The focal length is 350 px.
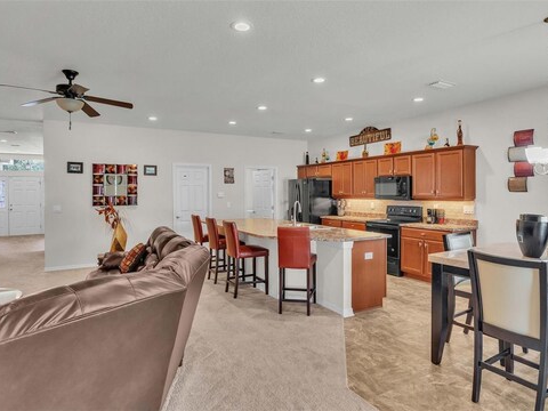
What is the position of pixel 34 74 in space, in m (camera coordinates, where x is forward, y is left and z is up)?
(3.68, 2.55, 1.39)

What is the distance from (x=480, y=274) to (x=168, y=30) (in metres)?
2.85

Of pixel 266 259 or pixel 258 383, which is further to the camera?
pixel 266 259

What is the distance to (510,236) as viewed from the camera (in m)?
4.82

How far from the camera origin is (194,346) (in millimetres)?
3023

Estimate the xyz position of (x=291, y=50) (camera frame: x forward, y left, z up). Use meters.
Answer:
(3.21, -0.16, 1.40)

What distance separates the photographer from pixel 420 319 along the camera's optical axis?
3.75m

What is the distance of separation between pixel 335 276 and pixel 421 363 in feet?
4.37

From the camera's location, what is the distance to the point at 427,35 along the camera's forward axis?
9.68 feet

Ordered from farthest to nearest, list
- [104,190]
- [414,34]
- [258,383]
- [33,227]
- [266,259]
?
[33,227], [104,190], [266,259], [414,34], [258,383]

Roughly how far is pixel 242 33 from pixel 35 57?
201cm

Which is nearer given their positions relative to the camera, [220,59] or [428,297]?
[220,59]

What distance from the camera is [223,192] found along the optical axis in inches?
299

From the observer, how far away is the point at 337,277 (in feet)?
12.8

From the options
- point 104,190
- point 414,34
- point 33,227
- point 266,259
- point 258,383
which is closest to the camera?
point 258,383

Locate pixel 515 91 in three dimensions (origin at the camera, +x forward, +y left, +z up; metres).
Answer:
(4.58, -3.07, 1.44)

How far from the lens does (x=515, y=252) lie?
2.67 metres

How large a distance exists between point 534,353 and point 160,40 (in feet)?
13.3

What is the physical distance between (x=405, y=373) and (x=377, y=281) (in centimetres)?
153

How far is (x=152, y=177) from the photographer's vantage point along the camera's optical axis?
6856mm

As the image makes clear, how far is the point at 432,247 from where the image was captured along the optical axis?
5.09 meters

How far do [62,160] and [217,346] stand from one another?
16.0ft

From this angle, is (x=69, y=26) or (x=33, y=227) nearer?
(x=69, y=26)
